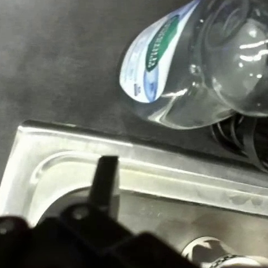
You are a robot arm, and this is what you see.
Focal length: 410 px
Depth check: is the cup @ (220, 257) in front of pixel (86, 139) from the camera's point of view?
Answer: nope
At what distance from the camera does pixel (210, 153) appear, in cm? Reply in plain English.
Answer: The distance between the lens and pixel (210, 153) is 36.8 cm.
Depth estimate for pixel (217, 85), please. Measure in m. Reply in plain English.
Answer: The distance from the camera to pixel (217, 85) is 0.186 m.
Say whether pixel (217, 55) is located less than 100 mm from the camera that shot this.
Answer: nope
